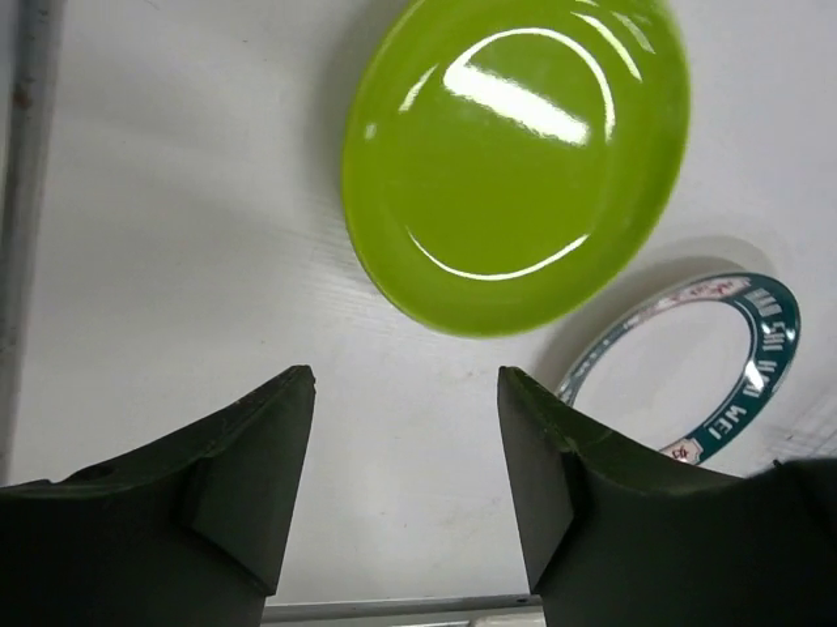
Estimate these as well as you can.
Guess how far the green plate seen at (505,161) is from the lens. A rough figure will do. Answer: 21 centimetres
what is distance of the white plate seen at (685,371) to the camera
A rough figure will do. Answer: 32 centimetres
